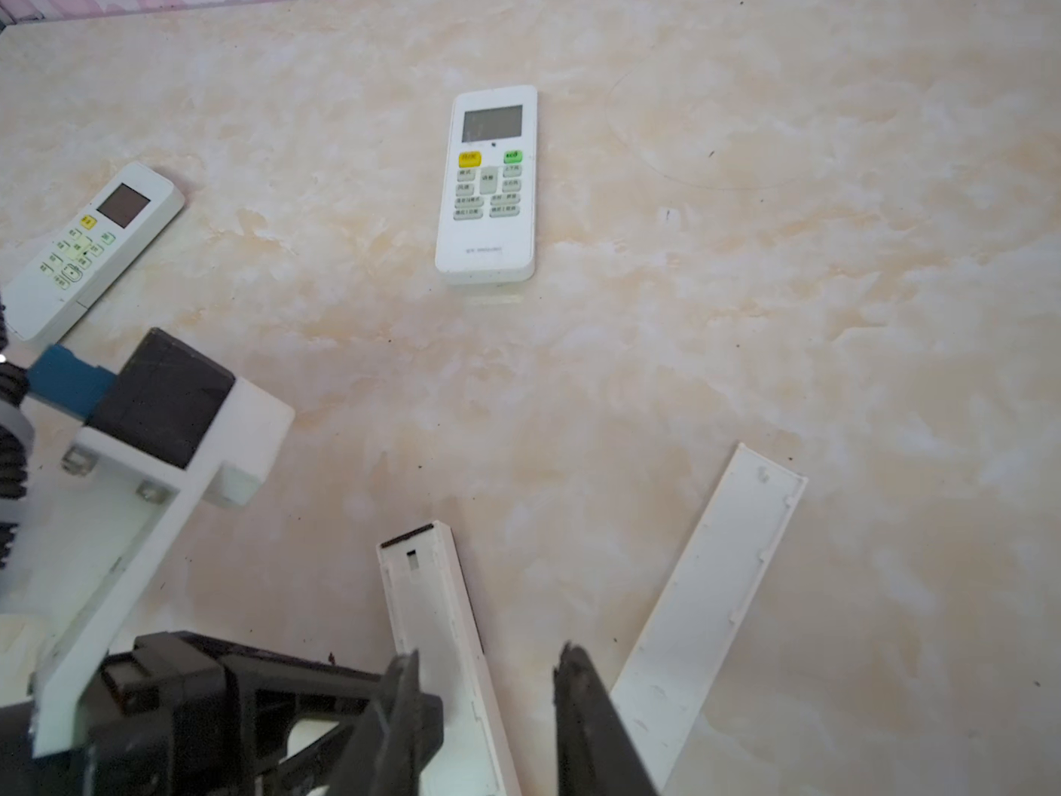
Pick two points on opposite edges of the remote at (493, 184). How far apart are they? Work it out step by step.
True size ≈ 5.2 cm
Edges: (444, 183), (534, 185)
Size in the image = √((534 − 444)² + (185 − 183)²) = 90 px
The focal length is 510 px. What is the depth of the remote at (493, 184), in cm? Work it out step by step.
Depth = focal length × true size ÷ size in the image = 510 × 5.2 ÷ 90 = 29.5 cm
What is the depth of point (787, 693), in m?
0.189
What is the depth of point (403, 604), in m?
0.205
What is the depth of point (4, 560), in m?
0.117
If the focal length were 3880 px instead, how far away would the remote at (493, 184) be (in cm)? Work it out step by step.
Depth = focal length × true size ÷ size in the image = 3880 × 5.2 ÷ 90 = 224.2 cm
